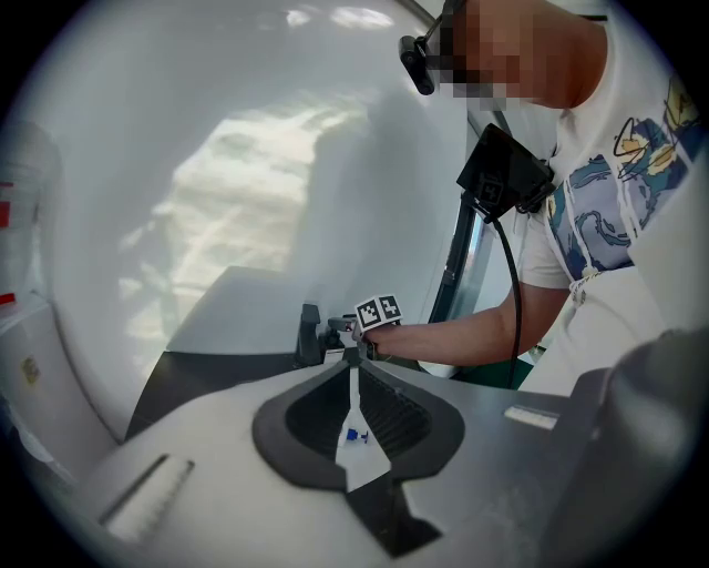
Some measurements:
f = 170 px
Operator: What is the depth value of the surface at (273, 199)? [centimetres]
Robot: Its depth is about 36.6 cm.
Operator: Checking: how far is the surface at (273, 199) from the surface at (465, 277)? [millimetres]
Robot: 2004 mm or so.
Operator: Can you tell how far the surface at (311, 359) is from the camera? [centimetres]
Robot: Looks like 32.6 cm.
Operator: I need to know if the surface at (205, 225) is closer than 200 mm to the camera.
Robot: no
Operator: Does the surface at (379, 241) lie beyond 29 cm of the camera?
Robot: yes
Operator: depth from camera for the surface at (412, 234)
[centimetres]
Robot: It's 63.5 cm away.
